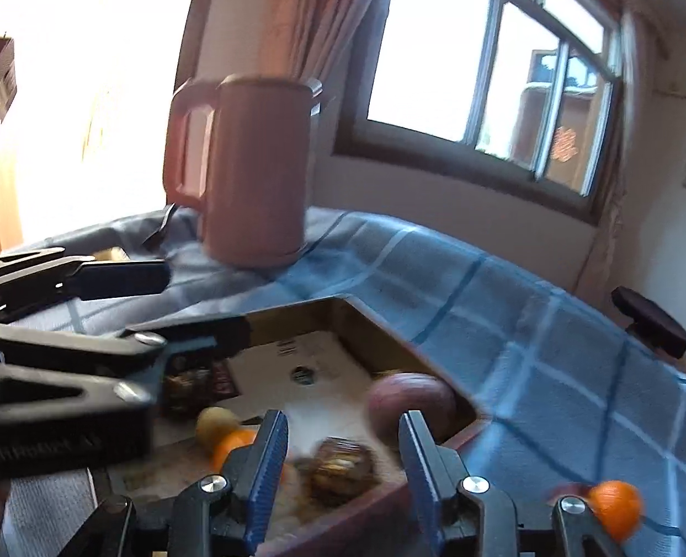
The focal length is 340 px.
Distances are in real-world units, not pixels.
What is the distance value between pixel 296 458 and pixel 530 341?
259 mm

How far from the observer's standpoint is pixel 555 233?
5.433 ft

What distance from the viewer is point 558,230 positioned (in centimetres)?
165.6

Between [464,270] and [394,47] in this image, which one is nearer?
[464,270]

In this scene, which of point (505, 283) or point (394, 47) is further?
point (394, 47)

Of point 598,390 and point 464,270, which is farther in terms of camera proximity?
point 464,270

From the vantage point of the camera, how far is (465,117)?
1.30 meters

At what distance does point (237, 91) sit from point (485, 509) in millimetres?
396

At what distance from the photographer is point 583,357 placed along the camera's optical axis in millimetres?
277

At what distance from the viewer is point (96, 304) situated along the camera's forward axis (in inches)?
10.23

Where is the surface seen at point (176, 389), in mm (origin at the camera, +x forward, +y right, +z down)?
(168, -95, 60)

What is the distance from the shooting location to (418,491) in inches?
2.84

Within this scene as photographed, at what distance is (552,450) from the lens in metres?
0.20

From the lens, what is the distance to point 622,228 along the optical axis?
173.8cm

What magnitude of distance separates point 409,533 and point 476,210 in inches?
57.34

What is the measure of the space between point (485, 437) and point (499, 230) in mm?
1500

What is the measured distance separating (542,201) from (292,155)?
1.61 m

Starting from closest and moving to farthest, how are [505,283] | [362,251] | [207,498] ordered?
[207,498]
[505,283]
[362,251]

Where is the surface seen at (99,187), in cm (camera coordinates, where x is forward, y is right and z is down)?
(157.8, -142.3, -60.2)

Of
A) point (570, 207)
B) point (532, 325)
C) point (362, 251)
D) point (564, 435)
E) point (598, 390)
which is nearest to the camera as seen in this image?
point (564, 435)

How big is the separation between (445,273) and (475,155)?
120.6cm

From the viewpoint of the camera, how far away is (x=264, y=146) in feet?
1.15

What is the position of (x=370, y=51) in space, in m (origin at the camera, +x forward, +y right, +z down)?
(0.968, 0.091, -0.786)
